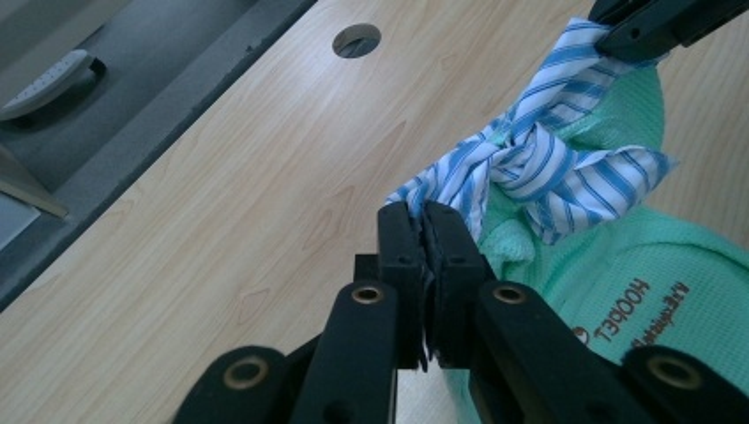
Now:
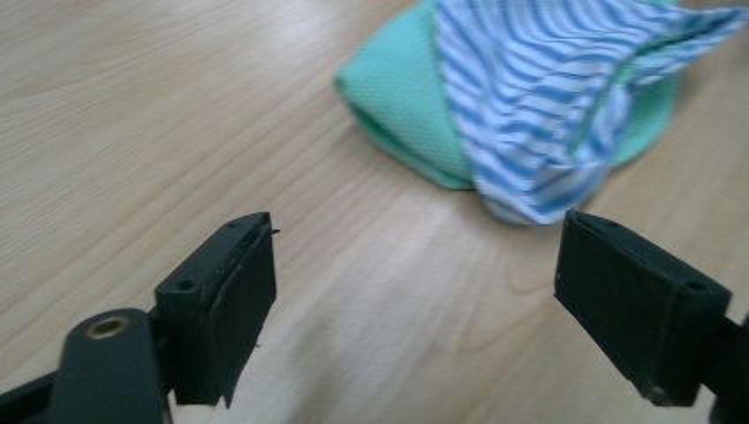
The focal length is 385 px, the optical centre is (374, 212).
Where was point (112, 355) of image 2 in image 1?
on the gripper
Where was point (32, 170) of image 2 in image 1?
out of view
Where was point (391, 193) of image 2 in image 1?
out of view
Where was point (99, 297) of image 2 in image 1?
out of view
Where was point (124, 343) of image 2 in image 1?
on the gripper
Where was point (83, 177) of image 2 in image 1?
out of view
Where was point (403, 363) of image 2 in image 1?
out of view
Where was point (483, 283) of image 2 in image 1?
out of view
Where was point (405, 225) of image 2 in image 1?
out of view
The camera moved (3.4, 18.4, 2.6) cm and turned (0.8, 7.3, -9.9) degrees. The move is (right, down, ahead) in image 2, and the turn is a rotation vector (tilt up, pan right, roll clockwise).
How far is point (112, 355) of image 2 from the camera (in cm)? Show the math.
Match in image 1: it moves with the camera, so can't triangulate
Depth by eye ≈ 5.4 cm
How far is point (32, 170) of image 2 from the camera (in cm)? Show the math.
Match in image 1: out of view, so can't triangulate
Depth by eye ≈ 16.7 cm
